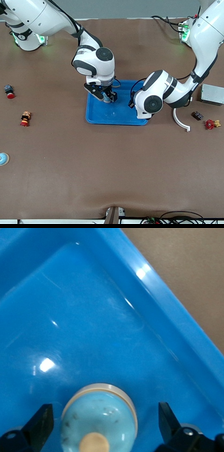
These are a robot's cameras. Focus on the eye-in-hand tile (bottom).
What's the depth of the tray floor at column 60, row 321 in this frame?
Approx. 16.3 cm.

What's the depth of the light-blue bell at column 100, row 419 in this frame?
Approx. 12.6 cm.

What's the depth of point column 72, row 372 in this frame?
Approx. 16.3 cm.

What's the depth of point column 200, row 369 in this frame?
Approx. 13.6 cm.

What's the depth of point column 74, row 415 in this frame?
Approx. 13.0 cm.

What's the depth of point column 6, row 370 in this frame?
Approx. 16.6 cm.

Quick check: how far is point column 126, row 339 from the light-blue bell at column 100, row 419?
Approx. 6.9 cm.

